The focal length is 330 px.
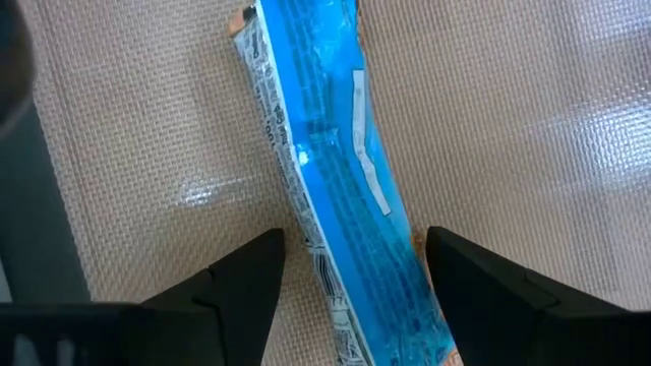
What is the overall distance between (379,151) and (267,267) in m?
0.051

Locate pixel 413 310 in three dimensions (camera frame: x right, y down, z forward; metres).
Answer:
(0.024, 0.035, 0.094)

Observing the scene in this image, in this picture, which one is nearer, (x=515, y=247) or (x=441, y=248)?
(x=441, y=248)

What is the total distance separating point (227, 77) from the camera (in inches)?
4.27

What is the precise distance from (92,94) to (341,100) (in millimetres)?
83

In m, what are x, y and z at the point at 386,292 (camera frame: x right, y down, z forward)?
(0.016, 0.029, 0.091)

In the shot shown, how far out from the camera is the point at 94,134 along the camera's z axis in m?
0.108

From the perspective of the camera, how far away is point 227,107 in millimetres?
109

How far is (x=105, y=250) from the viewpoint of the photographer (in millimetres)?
109

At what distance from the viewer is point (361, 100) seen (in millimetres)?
98

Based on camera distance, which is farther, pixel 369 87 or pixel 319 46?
pixel 369 87

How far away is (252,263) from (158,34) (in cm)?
8.4

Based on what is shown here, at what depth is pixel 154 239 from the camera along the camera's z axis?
0.360 ft

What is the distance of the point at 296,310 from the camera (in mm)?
111

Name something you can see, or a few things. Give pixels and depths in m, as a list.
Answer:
- bright blue Granola Bar [331, 173]: 0.091 m

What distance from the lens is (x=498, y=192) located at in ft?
0.370
